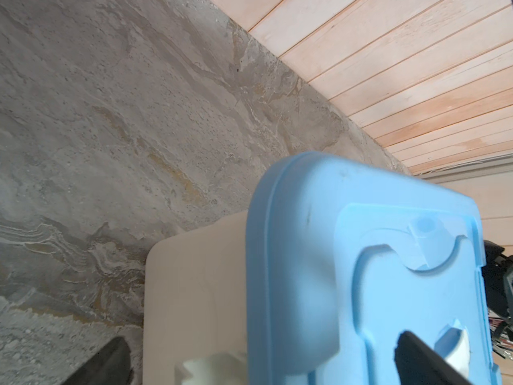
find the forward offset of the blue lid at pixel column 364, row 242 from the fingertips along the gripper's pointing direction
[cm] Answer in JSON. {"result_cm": 4.2}
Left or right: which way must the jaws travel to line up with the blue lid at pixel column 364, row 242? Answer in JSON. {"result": "right"}
